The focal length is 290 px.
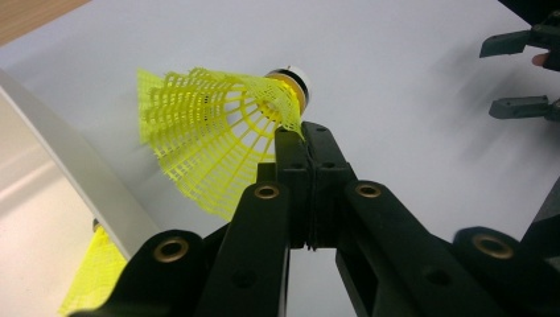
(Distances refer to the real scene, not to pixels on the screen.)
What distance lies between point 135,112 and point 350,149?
220mm

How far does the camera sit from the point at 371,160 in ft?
0.986

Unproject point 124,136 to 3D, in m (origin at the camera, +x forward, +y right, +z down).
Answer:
(0.271, -0.147, -0.021)

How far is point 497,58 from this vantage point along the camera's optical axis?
1.231 feet

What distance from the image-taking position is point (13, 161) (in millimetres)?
245

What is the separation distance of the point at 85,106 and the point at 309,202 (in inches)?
10.95

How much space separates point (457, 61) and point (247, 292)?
1.370 feet

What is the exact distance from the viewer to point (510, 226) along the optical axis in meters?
0.298

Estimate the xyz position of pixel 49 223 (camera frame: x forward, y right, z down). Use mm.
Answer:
(235, -191, 54)

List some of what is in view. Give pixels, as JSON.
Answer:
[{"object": "yellow mesh shuttlecock", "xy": [210, 132]}]

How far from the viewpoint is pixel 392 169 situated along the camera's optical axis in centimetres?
30.1

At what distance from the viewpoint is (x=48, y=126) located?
147mm

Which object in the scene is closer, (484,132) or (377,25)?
(484,132)

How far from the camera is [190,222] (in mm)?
255

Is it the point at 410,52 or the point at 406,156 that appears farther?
the point at 410,52

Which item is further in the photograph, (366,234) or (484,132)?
(484,132)

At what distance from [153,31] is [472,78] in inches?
15.13

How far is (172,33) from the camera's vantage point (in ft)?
1.032
